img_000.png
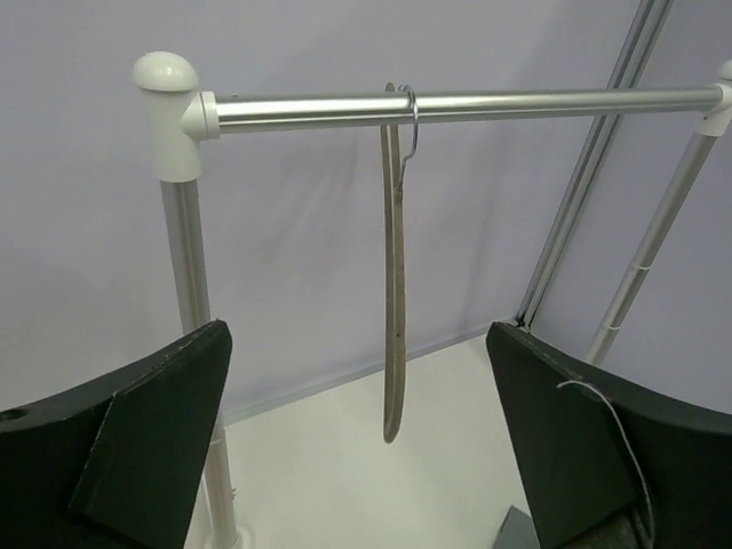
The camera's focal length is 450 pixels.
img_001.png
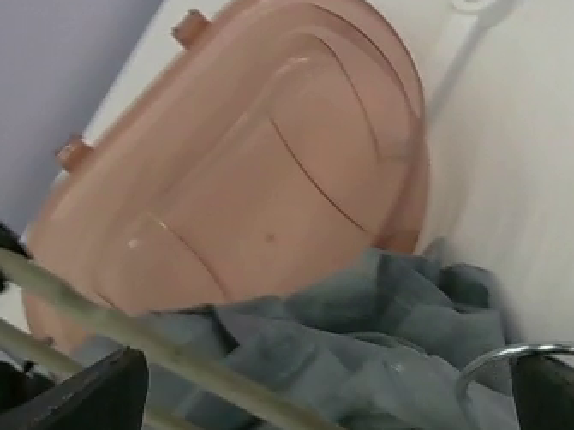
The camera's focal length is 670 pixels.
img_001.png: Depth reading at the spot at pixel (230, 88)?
719mm.

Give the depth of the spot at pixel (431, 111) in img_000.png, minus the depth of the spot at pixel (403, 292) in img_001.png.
-154mm.

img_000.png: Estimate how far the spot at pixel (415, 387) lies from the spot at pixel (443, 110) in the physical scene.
588mm.

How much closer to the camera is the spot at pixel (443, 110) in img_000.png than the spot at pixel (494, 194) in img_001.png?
274mm.

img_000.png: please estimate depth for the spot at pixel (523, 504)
638mm.

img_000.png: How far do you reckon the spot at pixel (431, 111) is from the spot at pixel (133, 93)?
285mm.

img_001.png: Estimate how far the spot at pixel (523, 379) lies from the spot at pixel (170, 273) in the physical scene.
603mm.

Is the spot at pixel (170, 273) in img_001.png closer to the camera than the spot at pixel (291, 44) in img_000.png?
No.

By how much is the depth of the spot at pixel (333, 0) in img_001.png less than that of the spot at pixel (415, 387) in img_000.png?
175mm.

